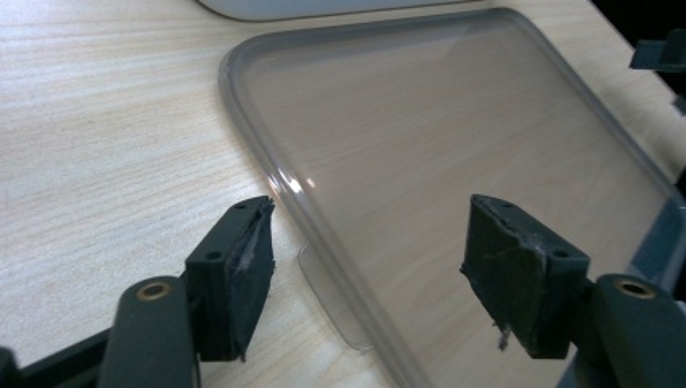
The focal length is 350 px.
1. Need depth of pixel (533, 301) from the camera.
Approx. 72 mm
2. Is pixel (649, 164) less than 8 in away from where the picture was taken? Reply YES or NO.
NO
